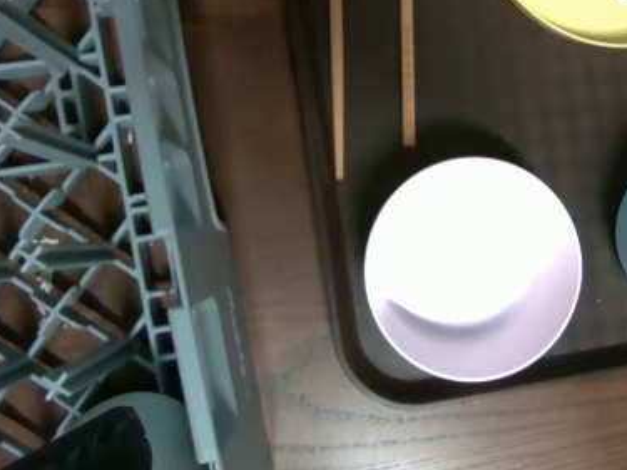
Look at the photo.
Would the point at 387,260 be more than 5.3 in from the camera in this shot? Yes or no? Yes
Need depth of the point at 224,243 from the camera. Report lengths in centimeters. About 31.6 cm
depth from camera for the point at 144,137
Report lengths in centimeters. About 23.3 cm
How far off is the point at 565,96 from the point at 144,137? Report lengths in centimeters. About 25.2 cm
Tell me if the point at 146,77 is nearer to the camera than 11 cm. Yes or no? No
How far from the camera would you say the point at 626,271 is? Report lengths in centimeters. About 32.4 cm
